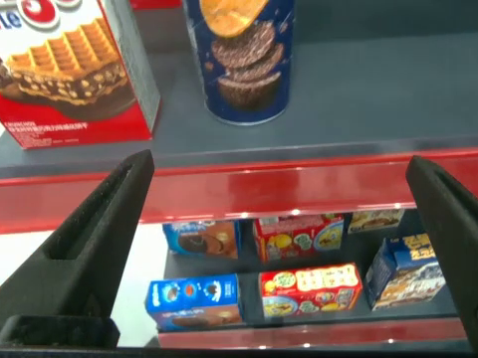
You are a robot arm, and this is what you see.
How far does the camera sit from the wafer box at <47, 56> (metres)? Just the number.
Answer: 0.19
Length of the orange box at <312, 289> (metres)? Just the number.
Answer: 0.14
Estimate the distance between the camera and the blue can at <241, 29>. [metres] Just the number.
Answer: 0.19
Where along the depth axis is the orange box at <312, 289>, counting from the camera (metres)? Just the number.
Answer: 0.48
